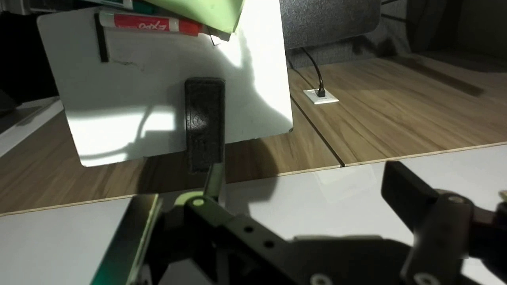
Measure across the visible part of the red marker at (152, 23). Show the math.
Real size ≈ 12.0 cm
Edges: (99, 18), (201, 28)
Apparent size = √((201 - 99)² + (28 - 18)²) = 102 px
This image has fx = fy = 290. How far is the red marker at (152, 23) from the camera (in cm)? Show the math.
Depth = focal length · real size / apparent size = 290 · 12.0 / 102 = 34.1 cm
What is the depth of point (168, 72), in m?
0.383
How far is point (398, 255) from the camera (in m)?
0.088
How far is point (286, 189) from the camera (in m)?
0.578
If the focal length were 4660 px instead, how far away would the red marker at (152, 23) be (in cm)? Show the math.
Depth = focal length · real size / apparent size = 4660 · 12.0 / 102 = 548.2 cm
